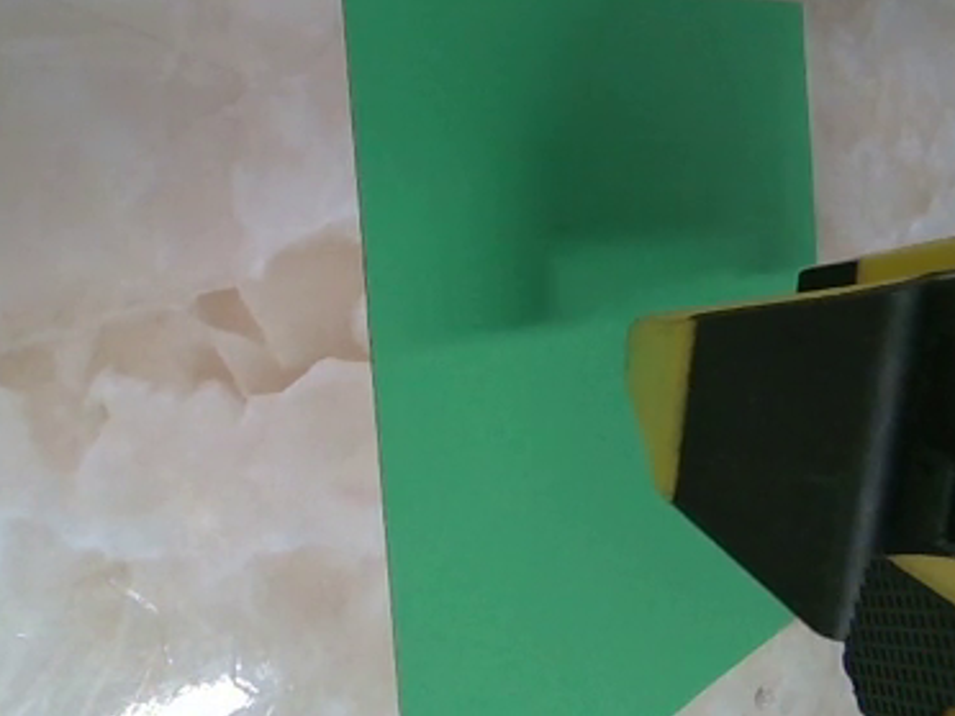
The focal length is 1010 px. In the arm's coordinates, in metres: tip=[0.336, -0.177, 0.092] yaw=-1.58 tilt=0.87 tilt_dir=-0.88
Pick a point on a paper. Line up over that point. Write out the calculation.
Paper: at (573, 198)
Spot straight below the gripper: (10, 481)
Error right in the picture ≈ 0.135 m
Error up in the picture ≈ 0.052 m
Picture right, in the arm's axes = (cos(yaw), sin(yaw)) = (cos(-1.58), sin(-1.58)) = (-0.009, -1.000)
Picture up, in the arm's axes = (-sin(yaw), cos(yaw)) = (1.000, -0.009)
Move = error right × picture right + error up × picture up = 0.135 × (-0.009, -1.000) + 0.052 × (1.000, -0.009) = (0.051, -0.135) m
New position = tip + move = (0.336, -0.177) + (0.051, -0.135) = (0.387, -0.312) m
Length of the move = √(0.051² + (-0.135)²) = 0.144 m
Lined up before the move (within 0.02 m)? 0.144 ≥ 0.02, so no
